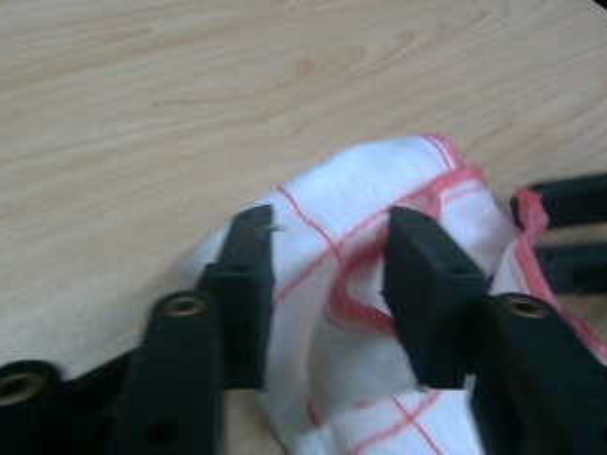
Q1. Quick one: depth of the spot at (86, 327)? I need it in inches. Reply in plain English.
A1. The spot at (86, 327) sits 5.6 in from the camera.

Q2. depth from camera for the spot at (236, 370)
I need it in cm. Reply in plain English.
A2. The spot at (236, 370) has a depth from the camera of 7.5 cm.

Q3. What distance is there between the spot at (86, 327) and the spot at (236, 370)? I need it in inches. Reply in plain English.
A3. The actual distance between the spot at (86, 327) and the spot at (236, 370) is close to 3.7 in.

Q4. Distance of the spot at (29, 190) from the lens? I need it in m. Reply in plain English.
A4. The spot at (29, 190) appears at a camera distance of 0.166 m.

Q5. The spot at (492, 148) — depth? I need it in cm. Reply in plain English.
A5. From the lens, the spot at (492, 148) is about 24.1 cm away.

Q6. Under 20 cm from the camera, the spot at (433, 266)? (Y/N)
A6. Y

